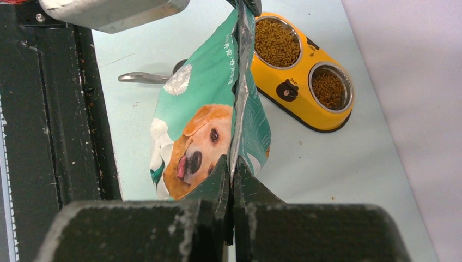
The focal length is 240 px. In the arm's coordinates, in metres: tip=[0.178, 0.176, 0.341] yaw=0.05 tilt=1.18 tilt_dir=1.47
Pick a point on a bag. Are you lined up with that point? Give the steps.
Bag: pixel (199, 103)
Where the gripper would land if lowered vertically: (173, 184)
Offset right in the image ≈ -0.008 m (measured parallel to the ground, though from here the point appears right of the landing spot)
Offset up in the image ≈ 0.066 m
Image right, in the arm's axes = (cos(yaw), sin(yaw)) = (cos(0.05), sin(0.05)) = (0.999, 0.050)
Image up, in the arm's axes = (-sin(yaw), cos(yaw)) = (-0.050, 0.999)
Move = offset right · image right + offset up · image up = -0.008 · (0.999, 0.050) + 0.066 · (-0.050, 0.999) = (-0.011, 0.066) m
Target = tip + move = (0.178, 0.176) + (-0.011, 0.066) = (0.167, 0.242) m
Distance to move = √((-0.011)² + 0.066²) = 0.067 m
Lined up (within 0.02 m)? 0.067 ≥ 0.02, so no
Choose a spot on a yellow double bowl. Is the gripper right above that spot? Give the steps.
Yellow double bowl: pixel (297, 101)
Where the gripper would land if lowered vertically: (173, 184)
Offset right in the image ≈ 0.262 m
Offset up in the image ≈ 0.190 m
Image right, in the arm's axes = (cos(yaw), sin(yaw)) = (cos(0.05), sin(0.05)) = (0.999, 0.050)
Image up, in the arm's axes = (-sin(yaw), cos(yaw)) = (-0.050, 0.999)
Move = offset right · image right + offset up · image up = 0.262 · (0.999, 0.050) + 0.190 · (-0.050, 0.999) = (0.252, 0.203) m
Target = tip + move = (0.178, 0.176) + (0.252, 0.203) = (0.430, 0.379) m
Distance to move = √(0.252² + 0.203²) = 0.324 m
Lined up (within 0.02 m)? 0.324 ≥ 0.02, so no
